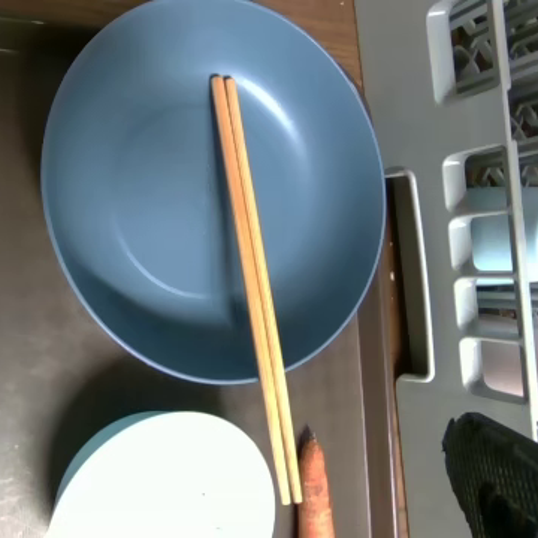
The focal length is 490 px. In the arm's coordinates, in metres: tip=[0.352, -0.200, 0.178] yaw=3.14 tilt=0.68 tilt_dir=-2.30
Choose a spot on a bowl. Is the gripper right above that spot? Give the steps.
Bowl: pixel (168, 478)
Going straight down, the gripper lands at: (49, 341)
Offset right in the image ~ 0.063 m
Offset up in the image ~ -0.079 m
Image right, in the arm's axes = (cos(yaw), sin(yaw)) = (cos(3.14), sin(3.14)) = (-1.000, 0.002)
Image up, in the arm's axes = (-sin(yaw), cos(yaw)) = (-0.002, -1.000)
Move = offset right * image right + offset up * image up = 0.063 * (-1.000, 0.002) + (-0.079) * (-0.002, -1.000) = (-0.063, 0.079) m
Goal = tip + move = (0.352, -0.200) + (-0.063, 0.079) = (0.289, -0.121) m
Length of the move = sqrt((-0.063)**2 + 0.079**2) = 0.101 m
Lined up (within 0.02 m)? 0.101 >= 0.02, so no
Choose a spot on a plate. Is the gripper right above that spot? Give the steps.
Plate: pixel (183, 196)
Going straight down, the gripper lands at: (49, 341)
Offset right in the image ~ 0.074 m
Offset up in the image ~ 0.083 m
Image right, in the arm's axes = (cos(yaw), sin(yaw)) = (cos(3.14), sin(3.14)) = (-1.000, 0.002)
Image up, in the arm's axes = (-sin(yaw), cos(yaw)) = (-0.002, -1.000)
Move = offset right * image right + offset up * image up = 0.074 * (-1.000, 0.002) + 0.083 * (-0.002, -1.000) = (-0.074, -0.083) m
Goal = tip + move = (0.352, -0.200) + (-0.074, -0.083) = (0.278, -0.283) m
Length of the move = sqrt((-0.074)**2 + (-0.083)**2) = 0.111 m
Lined up (within 0.02 m)? 0.111 >= 0.02, so no
